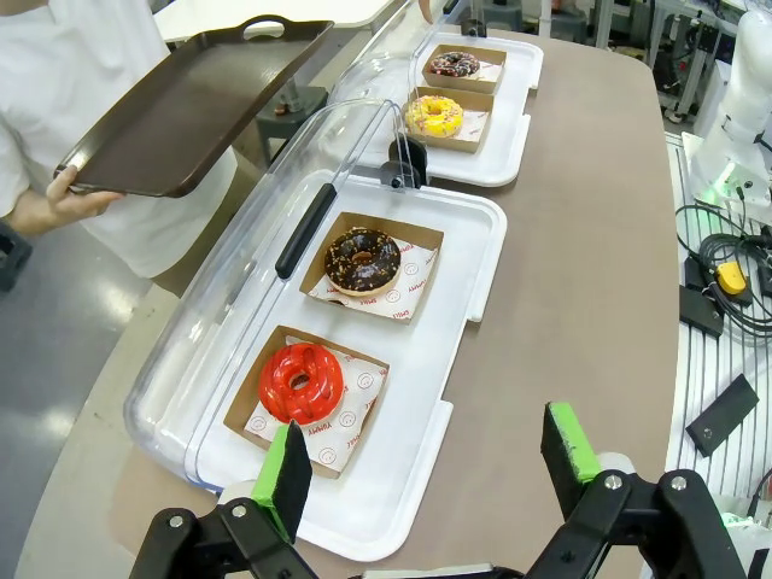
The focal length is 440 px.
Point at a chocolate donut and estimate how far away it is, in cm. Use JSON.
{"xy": [363, 259], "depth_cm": 52.6}
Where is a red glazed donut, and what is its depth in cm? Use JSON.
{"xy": [306, 403], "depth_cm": 43.1}
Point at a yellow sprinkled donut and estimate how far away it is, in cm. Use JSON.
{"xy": [432, 115], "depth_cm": 66.4}
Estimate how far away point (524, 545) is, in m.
0.368
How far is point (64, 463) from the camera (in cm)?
129.8
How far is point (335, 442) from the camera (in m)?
0.438
